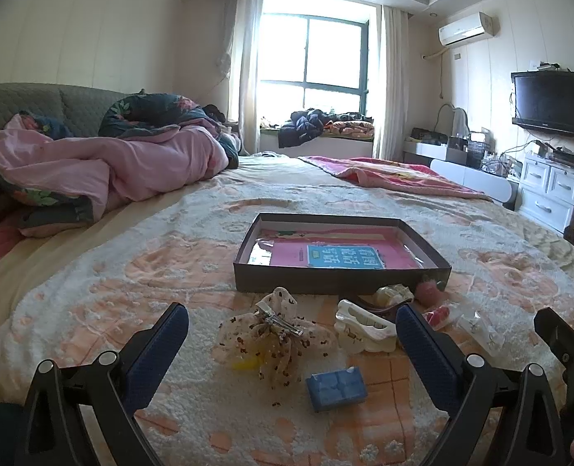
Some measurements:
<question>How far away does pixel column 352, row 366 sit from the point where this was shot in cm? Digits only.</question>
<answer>20</answer>
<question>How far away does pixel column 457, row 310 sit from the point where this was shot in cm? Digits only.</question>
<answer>25</answer>
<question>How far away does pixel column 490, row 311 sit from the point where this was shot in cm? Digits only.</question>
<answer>25</answer>
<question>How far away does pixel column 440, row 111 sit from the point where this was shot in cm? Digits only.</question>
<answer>257</answer>
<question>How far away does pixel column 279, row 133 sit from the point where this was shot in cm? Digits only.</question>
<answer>285</answer>
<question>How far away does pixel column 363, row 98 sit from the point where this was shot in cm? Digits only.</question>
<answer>322</answer>
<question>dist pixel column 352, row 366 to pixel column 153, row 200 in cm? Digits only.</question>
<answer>72</answer>
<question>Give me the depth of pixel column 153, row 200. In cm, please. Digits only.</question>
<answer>70</answer>
